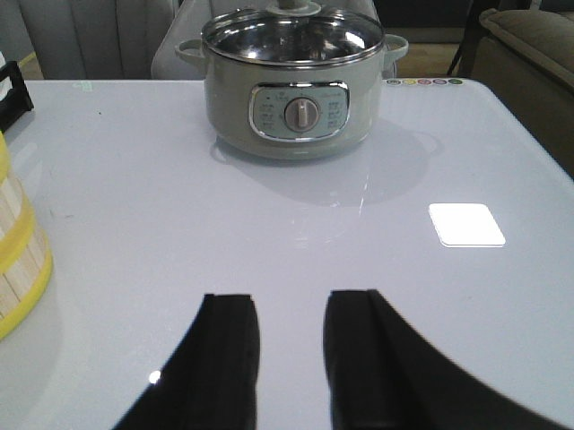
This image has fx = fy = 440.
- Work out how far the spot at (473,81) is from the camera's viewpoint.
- Somewhere near 80.3 centimetres.
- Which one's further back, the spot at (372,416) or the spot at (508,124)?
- The spot at (508,124) sits farther back.
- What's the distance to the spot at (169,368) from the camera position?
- 8.6 centimetres.
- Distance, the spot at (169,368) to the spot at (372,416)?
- It comes to 3.9 centimetres.
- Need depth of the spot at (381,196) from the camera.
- Its depth is about 52.9 centimetres.
